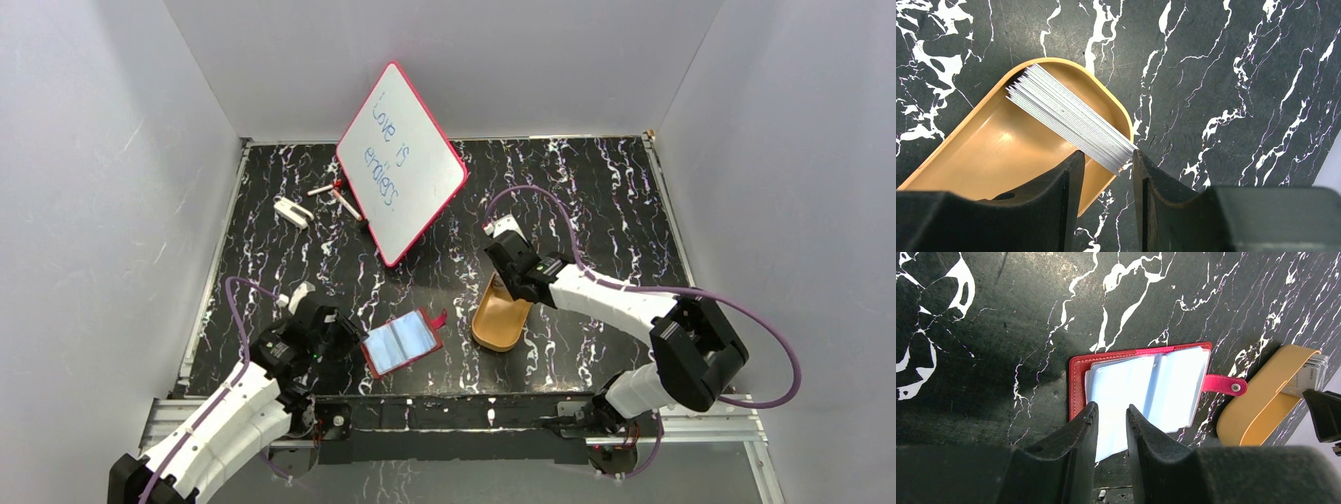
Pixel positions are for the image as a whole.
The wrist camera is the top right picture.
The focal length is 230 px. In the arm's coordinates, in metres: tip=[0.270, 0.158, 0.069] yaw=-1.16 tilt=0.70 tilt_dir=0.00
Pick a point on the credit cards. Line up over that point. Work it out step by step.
Credit cards: pixel (1069, 118)
Where the gripper would land: (1106, 155)
Error right in the picture ≈ -0.023 m
Error up in the picture ≈ 0.027 m
Picture right, in the arm's axes = (cos(yaw), sin(yaw)) = (cos(-1.16), sin(-1.16)) = (0.399, -0.917)
Picture up, in the arm's axes = (-sin(yaw), cos(yaw)) = (0.917, 0.399)
Move = error right × picture right + error up × picture up = -0.023 × (0.399, -0.917) + 0.027 × (0.917, 0.399) = (0.016, 0.032) m
New position = tip + move = (0.270, 0.158) + (0.016, 0.032) = (0.286, 0.190) m
Distance to move = √(0.016² + 0.032²) = 0.036 m
Already lined up (within 0.02 m)? 0.036 ≥ 0.02, so no
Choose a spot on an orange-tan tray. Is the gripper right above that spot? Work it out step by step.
Orange-tan tray: pixel (1001, 152)
Where the gripper would land: (1106, 155)
Error right in the picture ≈ -0.070 m
Error up in the picture ≈ -0.008 m
Picture right, in the arm's axes = (cos(yaw), sin(yaw)) = (cos(-1.16), sin(-1.16)) = (0.399, -0.917)
Picture up, in the arm's axes = (-sin(yaw), cos(yaw)) = (0.917, 0.399)
Move = error right × picture right + error up × picture up = -0.070 × (0.399, -0.917) + (-0.008) × (0.917, 0.399) = (-0.035, 0.061) m
New position = tip + move = (0.270, 0.158) + (-0.035, 0.061) = (0.235, 0.219) m
Distance to move = √((-0.035)² + 0.061²) = 0.070 m
Lined up (within 0.02 m)? 0.070 ≥ 0.02, so no
